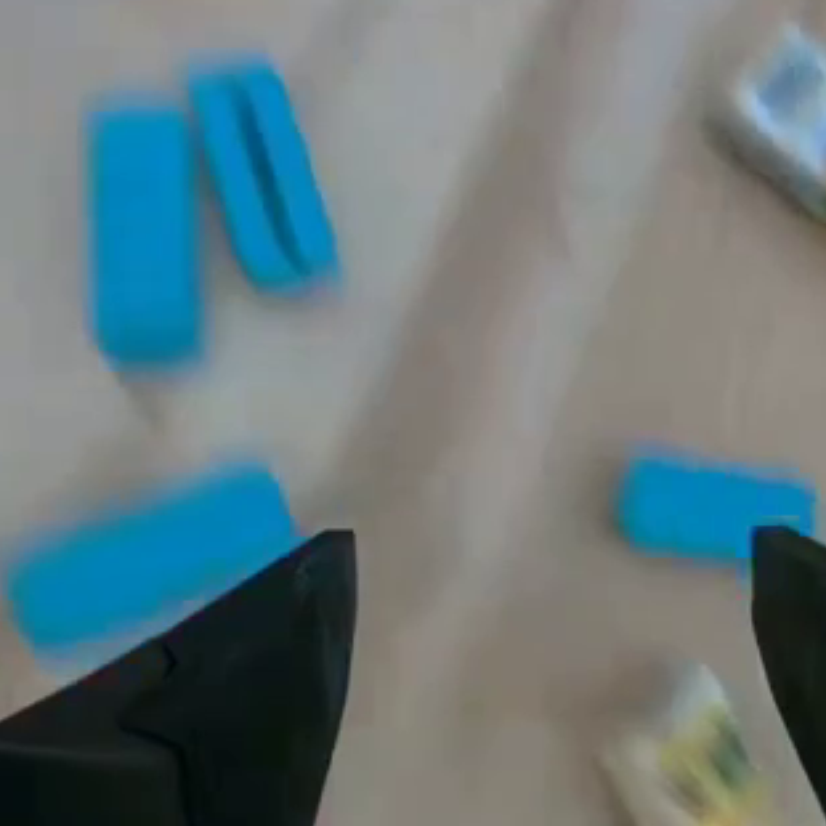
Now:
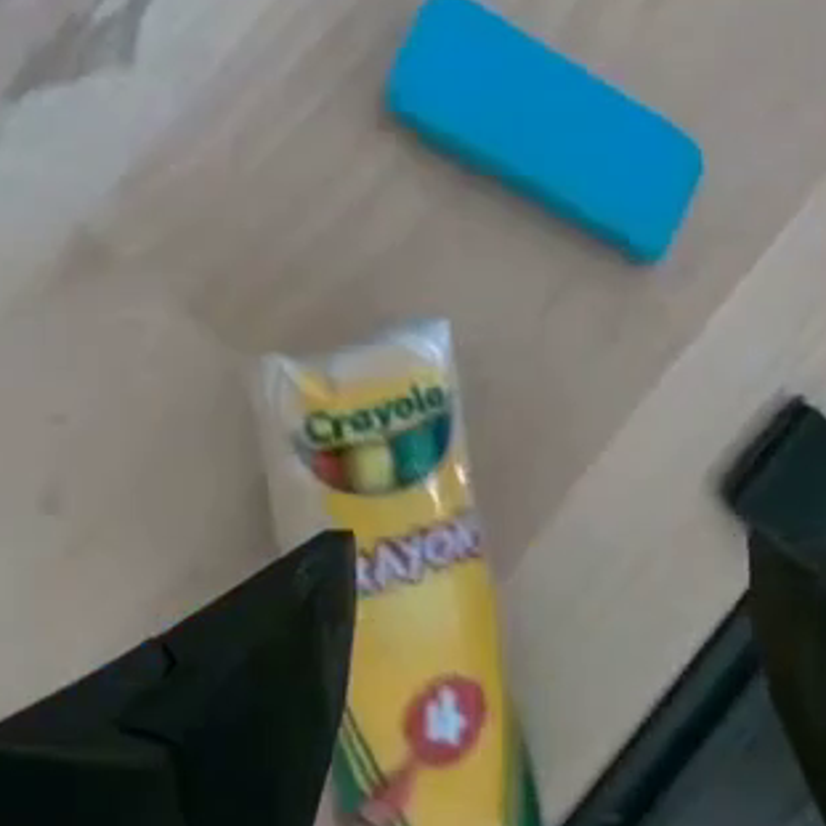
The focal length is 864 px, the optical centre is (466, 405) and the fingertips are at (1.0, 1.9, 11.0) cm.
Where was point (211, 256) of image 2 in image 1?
[541, 669]
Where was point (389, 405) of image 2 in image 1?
[708, 742]
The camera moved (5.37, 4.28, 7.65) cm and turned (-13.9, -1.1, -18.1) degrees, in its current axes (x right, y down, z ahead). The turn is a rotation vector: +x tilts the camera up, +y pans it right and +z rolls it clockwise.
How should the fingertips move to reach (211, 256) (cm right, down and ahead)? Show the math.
Same point in image 1: (541, 669)
Lens distortion: small
Without the rotation = (541, 669) rotated by (13.9, 1.1, 18.1) degrees = (504, 467)
Parallax in x = 504 - 211 = 293 px
Pixels from centre = 504 - 466 = 38 px
Depth = (focal length * move right - pixels from centre * move ahead) / parallax = (864 * 5.37 - 38 * 7.65) / 293 = (4639.68 - 290.7) / 293 = 4348.98 / 293 = 14.8 cm
Right of the camera = (x - centre x) * depth / focal length = (211 - 466) * 14.8 / 864 = -4.4 cm
Down from the camera = (y - centre y) * depth / focal length = (256 - 405) * 14.8 / 864 = -2.6 cm
Offset = (right, down, depth) - fingertips = (-4.4, -2.6, 14.8) - (1.0, 1.9, 11.0) = (-5.4, -4.5, 3.8) cm
Between the fingers? no
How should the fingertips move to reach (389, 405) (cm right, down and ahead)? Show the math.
Same point in image 1: (708, 742)
Lens distortion: small
Without the rotation = (708, 742) rotated by (13.9, 1.1, 18.1) degrees = (631, 577)
Parallax in x = 631 - 389 = 242 px
Pixels from centre = 631 - 466 = 165 px
Depth = (focal length * move right - pixels from centre * move ahead) / parallax = (864 * 5.37 - 165 * 7.65) / 242 = (4639.68 - 1262.25) / 242 = 3377.43 / 242 = 14.0 cm
Right of the camera = (x - centre x) * depth / focal length = (389 - 466) * 14.0 / 864 = -1.2 cm
Down from the camera = (y - centre y) * depth / focal length = (405 - 405) * 14.0 / 864 = 0.0 cm
Offset = (right, down, depth) - fingertips = (-1.2, 0.0, 14.0) - (1.0, 1.9, 11.0) = (-2.2, -1.9, 3.0) cm
Between the fingers? no
